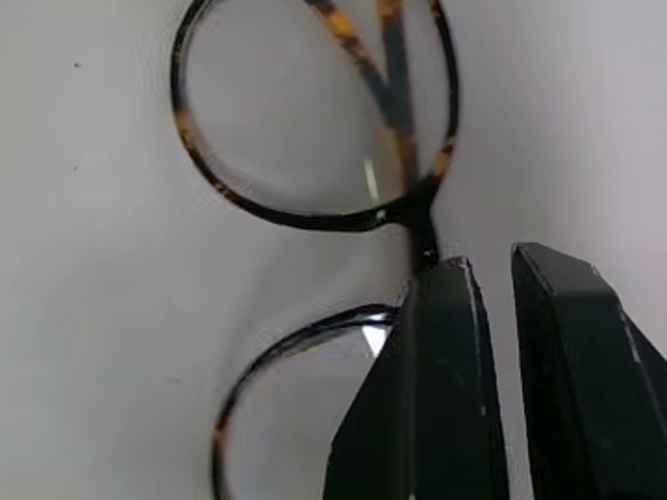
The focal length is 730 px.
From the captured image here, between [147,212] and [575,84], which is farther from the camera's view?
[575,84]

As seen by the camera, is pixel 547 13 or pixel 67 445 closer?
pixel 67 445

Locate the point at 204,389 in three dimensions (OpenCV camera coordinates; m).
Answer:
(-0.021, 0.023, 0.125)

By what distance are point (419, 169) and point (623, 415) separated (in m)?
0.088

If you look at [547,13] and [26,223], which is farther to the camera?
[547,13]

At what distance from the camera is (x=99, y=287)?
0.119 metres

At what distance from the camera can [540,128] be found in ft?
0.527

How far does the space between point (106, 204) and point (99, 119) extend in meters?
0.014

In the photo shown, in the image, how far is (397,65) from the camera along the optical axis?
0.144 metres

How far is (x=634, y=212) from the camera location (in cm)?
17.3

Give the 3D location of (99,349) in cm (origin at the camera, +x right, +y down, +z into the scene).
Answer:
(-3.6, 1.5, 11.9)

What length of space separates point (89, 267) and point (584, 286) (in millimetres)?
77

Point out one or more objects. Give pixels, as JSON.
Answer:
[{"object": "glasses", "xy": [321, 75]}]

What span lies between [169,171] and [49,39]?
0.088ft

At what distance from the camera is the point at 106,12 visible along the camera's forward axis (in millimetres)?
123

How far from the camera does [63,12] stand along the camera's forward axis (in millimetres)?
120

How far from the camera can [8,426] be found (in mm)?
112

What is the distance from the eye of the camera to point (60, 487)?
4.51 inches
